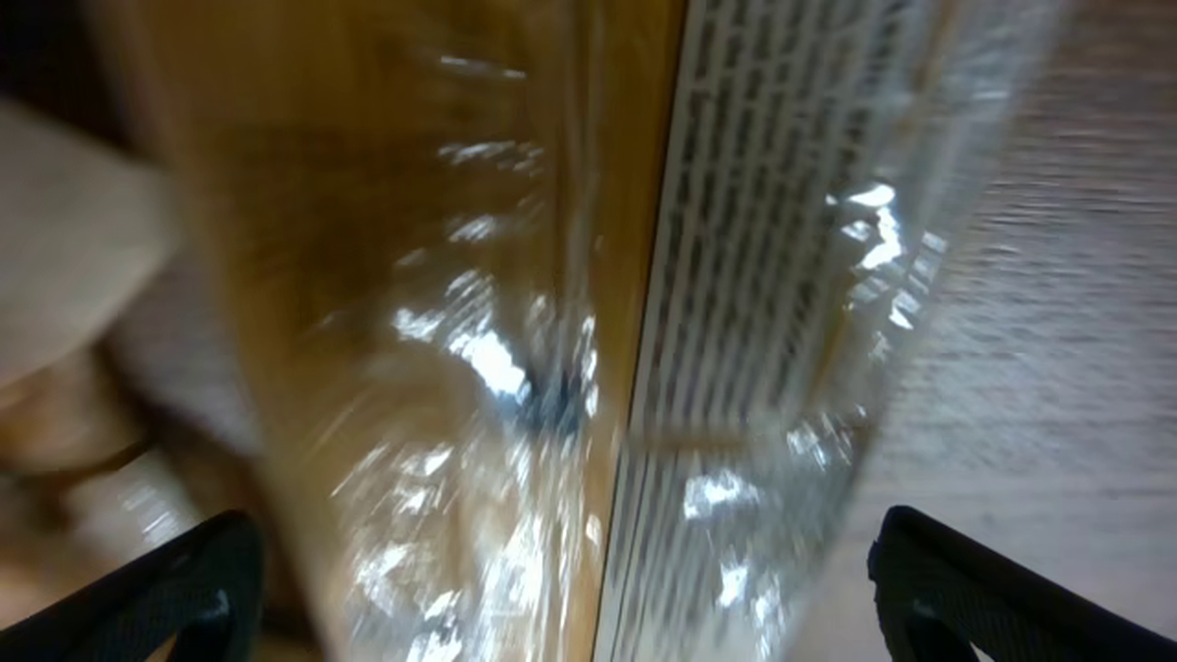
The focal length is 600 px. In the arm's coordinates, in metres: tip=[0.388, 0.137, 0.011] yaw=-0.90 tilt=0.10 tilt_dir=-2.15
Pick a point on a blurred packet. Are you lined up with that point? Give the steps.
Blurred packet: pixel (554, 331)
Spot straight below the gripper: (583, 458)
Error right in the picture ~ -0.005 m
Error up in the picture ~ 0.028 m
Picture right, in the arm's axes = (cos(yaw), sin(yaw)) = (cos(-0.90), sin(-0.90)) = (0.622, -0.783)
Picture up, in the arm's axes = (-sin(yaw), cos(yaw)) = (0.783, 0.622)
Move = error right * picture right + error up * picture up = -0.005 * (0.622, -0.783) + 0.028 * (0.783, 0.622) = (0.019, 0.021) m
Goal = tip + move = (0.388, 0.137) + (0.019, 0.021) = (0.407, 0.158) m
Distance to move = sqrt(0.019**2 + 0.021**2) = 0.028 m
Lined up (within 0.02 m)? 0.028 >= 0.02, so no
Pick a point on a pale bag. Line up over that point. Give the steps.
Pale bag: pixel (67, 249)
Spot straight below the gripper: (583, 458)
Error right in the picture ~ -0.075 m
Error up in the picture ~ 0.043 m
Picture right, in the arm's axes = (cos(yaw), sin(yaw)) = (cos(-0.90), sin(-0.90)) = (0.622, -0.783)
Picture up, in the arm's axes = (-sin(yaw), cos(yaw)) = (0.783, 0.622)
Move = error right * picture right + error up * picture up = -0.075 * (0.622, -0.783) + 0.043 * (0.783, 0.622) = (-0.013, 0.085) m
Goal = tip + move = (0.388, 0.137) + (-0.013, 0.085) = (0.375, 0.222) m
Distance to move = sqrt((-0.013)**2 + 0.085**2) = 0.086 m
Already lined up (within 0.02 m)? 0.086 >= 0.02, so no
